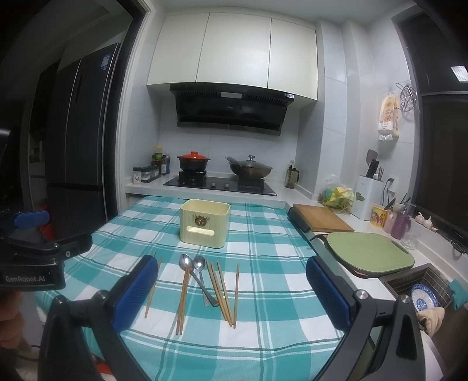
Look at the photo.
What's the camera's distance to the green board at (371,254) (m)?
0.459 meters
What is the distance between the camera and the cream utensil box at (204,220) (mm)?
573 millimeters
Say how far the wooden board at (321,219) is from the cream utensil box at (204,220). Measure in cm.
51.9 centimeters
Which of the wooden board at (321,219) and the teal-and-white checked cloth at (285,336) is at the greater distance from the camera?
the wooden board
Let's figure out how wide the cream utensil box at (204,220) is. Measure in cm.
16.4 centimeters
